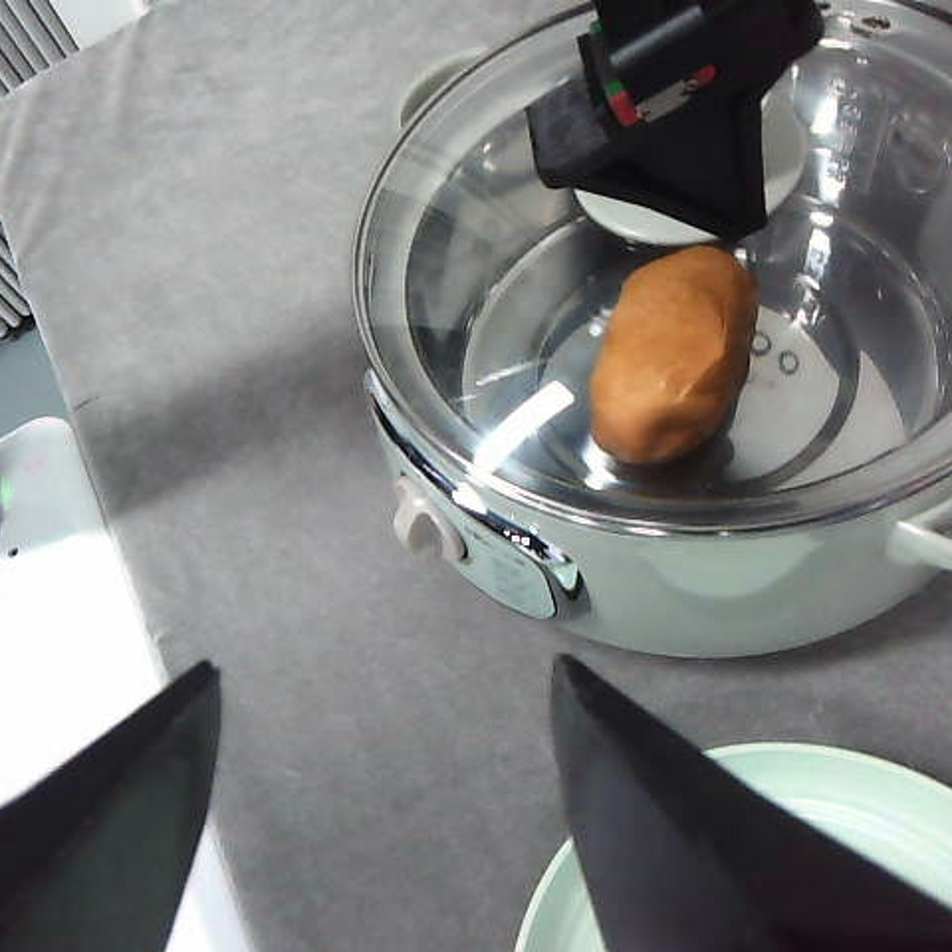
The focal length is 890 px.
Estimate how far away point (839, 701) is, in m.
0.355
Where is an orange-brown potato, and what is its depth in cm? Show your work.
Pixel: (671, 367)
Edge pixels: (606, 333), (745, 380)
Apparent span = √((745 − 606)² + (380 − 333)²) = 147 px
True span ≈ 5.5 cm
Depth = focal length × true span / apparent span = 890 × 5.5 / 147 = 33.3 cm
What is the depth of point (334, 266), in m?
0.531
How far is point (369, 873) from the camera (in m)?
0.371
